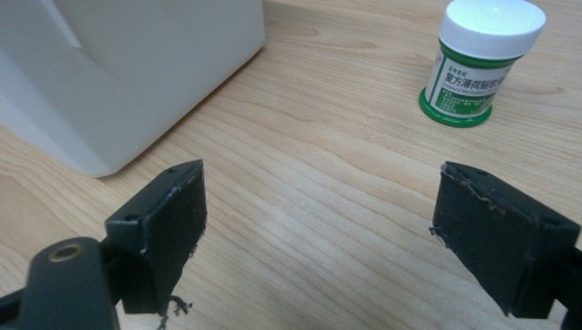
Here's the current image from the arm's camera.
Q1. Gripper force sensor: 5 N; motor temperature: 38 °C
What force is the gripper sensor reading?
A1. The gripper force sensor reads 5 N.

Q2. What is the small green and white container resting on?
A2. It is resting on the wooden-looking table.

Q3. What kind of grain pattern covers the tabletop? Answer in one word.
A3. Wood

Q4. From the camera, how far is the surface at column 423, row 99? Use meters. Format: JSON
A4. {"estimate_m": 0.176}

Q5. How much distance separates the camera from the green label near column 481, row 62? Use meters. Format: JSON
A5. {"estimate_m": 0.136}

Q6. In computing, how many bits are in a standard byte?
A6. Eight bits

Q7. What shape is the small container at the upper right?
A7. Cylindrical, like a short jar

